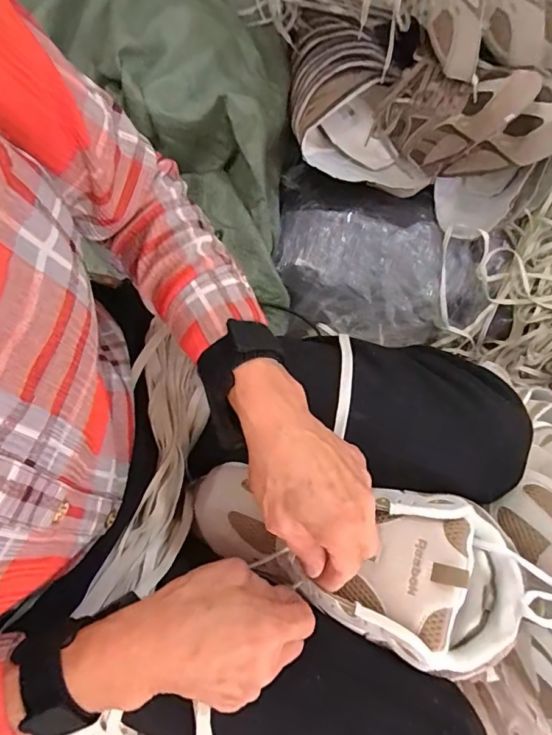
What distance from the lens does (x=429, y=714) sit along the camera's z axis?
0.291 meters

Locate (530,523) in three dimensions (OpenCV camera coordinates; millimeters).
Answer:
(194, 119, 356)

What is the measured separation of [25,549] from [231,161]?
63.6cm

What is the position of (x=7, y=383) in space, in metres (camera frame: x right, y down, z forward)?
(-0.108, 0.007, 0.189)

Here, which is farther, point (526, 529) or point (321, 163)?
point (321, 163)

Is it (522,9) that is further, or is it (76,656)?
(522,9)

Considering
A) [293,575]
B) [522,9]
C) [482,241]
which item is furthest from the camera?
[482,241]

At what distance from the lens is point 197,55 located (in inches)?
27.54

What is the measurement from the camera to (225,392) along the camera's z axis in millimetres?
296

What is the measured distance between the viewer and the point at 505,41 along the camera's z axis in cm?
54.6

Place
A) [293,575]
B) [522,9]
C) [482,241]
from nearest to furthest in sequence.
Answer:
1. [293,575]
2. [522,9]
3. [482,241]

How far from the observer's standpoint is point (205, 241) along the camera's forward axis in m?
0.308

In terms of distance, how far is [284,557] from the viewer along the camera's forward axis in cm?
34.2

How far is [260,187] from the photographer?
2.255 ft

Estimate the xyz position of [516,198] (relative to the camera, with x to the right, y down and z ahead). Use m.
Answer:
(0.339, -0.238, 0.659)

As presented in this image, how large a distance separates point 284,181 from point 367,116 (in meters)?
0.155

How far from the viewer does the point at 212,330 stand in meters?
0.288

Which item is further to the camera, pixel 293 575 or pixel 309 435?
pixel 293 575

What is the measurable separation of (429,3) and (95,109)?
500 mm

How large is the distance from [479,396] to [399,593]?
0.482ft

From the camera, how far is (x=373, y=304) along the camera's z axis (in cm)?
70.5

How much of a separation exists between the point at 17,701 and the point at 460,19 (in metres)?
0.725

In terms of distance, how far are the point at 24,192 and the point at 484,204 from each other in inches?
26.27
